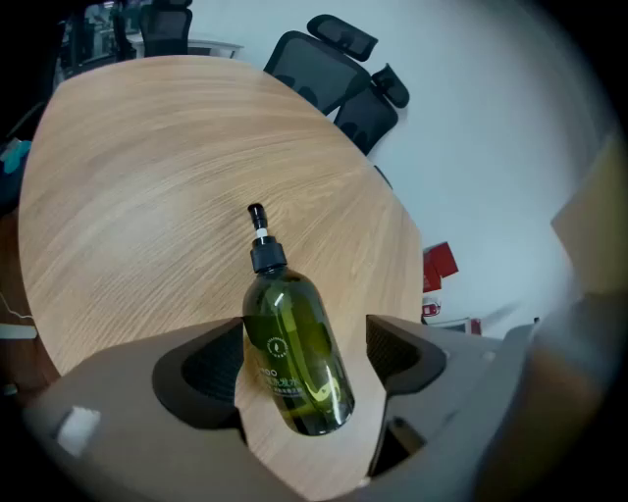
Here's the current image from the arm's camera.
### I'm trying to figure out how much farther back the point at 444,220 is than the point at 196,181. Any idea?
The point at 444,220 sits 0.708 m further back.

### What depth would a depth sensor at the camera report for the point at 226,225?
Close to 0.172 m.

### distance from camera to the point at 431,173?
0.753 m from the camera.

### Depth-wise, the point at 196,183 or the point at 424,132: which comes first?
I'd say the point at 196,183.

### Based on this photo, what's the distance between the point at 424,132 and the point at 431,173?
They're about 0.263 m apart.

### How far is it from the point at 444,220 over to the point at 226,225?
Around 1.307 m.

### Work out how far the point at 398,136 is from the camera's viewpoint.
Depth: 0.714 m.

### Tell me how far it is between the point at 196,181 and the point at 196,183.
Best guess: 0.004 m.

